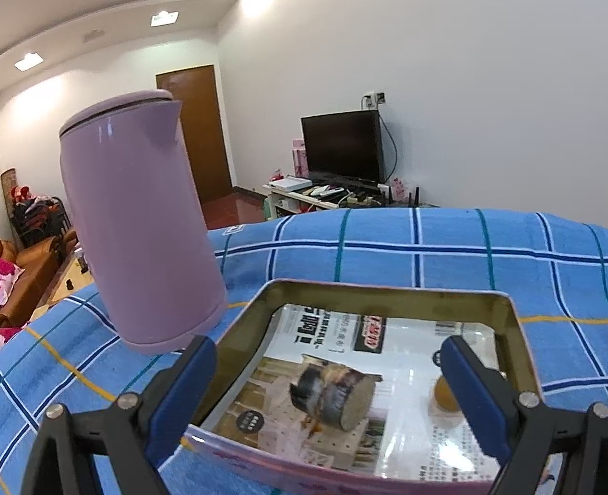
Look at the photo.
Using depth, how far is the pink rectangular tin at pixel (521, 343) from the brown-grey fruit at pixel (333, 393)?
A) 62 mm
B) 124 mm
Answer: B
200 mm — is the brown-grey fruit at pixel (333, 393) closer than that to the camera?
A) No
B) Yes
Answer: B
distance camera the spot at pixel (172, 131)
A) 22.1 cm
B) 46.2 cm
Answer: A
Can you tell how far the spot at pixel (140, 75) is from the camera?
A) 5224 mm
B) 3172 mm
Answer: B
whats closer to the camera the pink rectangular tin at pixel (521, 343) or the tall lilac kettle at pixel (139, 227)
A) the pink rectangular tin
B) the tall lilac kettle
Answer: A
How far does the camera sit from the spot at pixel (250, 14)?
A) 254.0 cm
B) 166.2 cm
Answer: A
